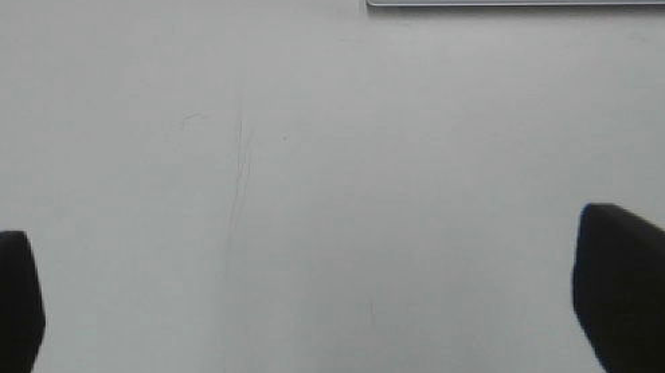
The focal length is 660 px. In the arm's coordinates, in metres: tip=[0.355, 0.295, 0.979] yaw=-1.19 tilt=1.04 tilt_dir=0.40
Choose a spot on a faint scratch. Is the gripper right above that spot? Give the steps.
Faint scratch: at (238, 173)
Spot straight below the gripper: below the picture
Error right in the picture ≈ -0.047 m
Error up in the picture ≈ 0.189 m
Picture right, in the arm's axes = (cos(yaw), sin(yaw)) = (cos(-1.19), sin(-1.19)) = (0.372, -0.928)
Picture up, in the arm's axes = (-sin(yaw), cos(yaw)) = (0.928, 0.372)
Move = error right * picture right + error up * picture up = -0.047 * (0.372, -0.928) + 0.189 * (0.928, 0.372) = (0.158, 0.114) m
New position = tip + move = (0.355, 0.295) + (0.158, 0.114) = (0.513, 0.409) m
Distance to move = sqrt(0.158^2 + 0.114^2) = 0.195 m
Lined up (within 0.02 m)? 0.195 >= 0.02, so no
